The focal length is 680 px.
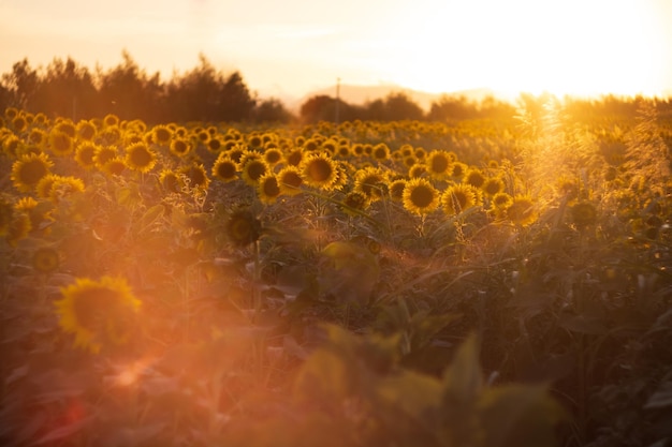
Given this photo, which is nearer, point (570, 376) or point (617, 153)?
point (570, 376)

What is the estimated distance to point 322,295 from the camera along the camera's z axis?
8.38 feet

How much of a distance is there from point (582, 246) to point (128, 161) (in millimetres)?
3341

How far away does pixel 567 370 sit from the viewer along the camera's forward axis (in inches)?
72.4

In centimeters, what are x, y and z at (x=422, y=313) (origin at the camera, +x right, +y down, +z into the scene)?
(22, 23, 173)

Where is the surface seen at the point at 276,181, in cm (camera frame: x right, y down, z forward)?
(-29, -20, 327)

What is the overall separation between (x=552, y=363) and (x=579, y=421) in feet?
1.51

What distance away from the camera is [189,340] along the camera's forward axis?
6.43 ft

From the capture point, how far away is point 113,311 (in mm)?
1429

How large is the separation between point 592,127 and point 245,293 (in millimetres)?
12273

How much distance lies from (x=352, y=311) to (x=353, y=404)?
4.70 feet

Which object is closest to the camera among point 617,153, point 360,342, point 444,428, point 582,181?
point 444,428

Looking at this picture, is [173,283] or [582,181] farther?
[582,181]

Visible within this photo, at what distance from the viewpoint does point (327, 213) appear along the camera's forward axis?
3.71 metres

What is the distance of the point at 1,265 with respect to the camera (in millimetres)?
2104

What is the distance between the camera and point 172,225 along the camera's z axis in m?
2.58

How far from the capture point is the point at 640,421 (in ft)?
5.64

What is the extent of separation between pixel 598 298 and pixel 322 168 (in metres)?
1.95

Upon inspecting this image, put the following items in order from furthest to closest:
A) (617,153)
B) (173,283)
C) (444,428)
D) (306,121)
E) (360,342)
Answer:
(306,121) → (617,153) → (173,283) → (360,342) → (444,428)

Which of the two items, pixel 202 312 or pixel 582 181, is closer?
pixel 202 312

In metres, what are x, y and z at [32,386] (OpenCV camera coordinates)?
(-0.81, 0.44, 1.82)

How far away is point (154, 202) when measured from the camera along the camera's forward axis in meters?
4.40

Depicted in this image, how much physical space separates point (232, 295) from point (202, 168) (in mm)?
1860
